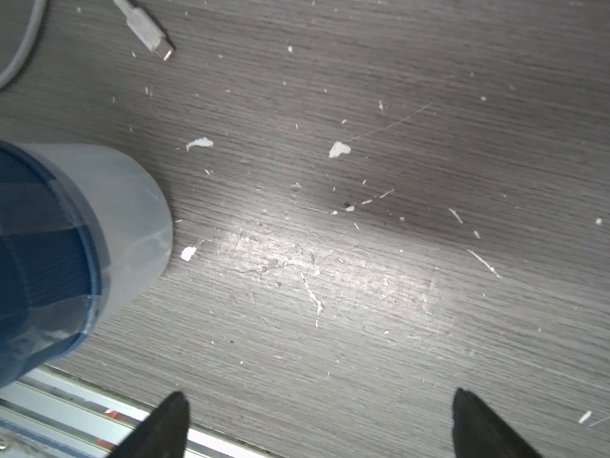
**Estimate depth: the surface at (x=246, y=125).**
165 millimeters

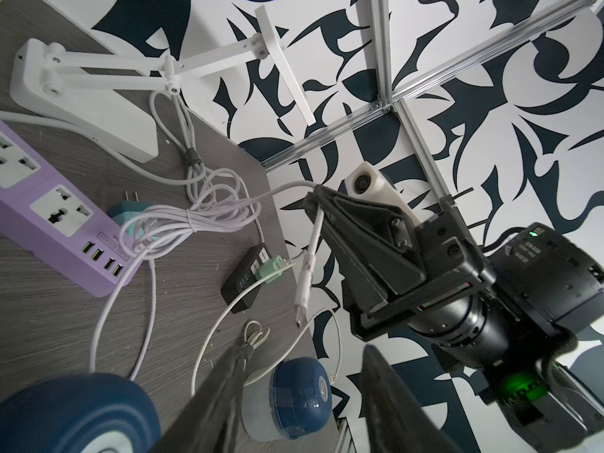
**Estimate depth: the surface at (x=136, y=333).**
265 millimeters

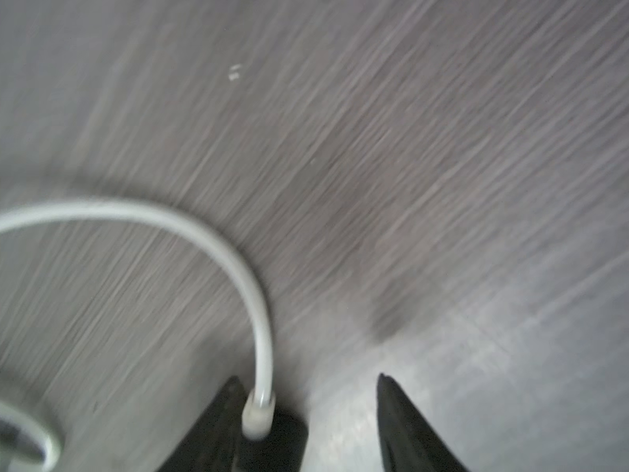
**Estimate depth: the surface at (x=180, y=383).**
140 millimeters

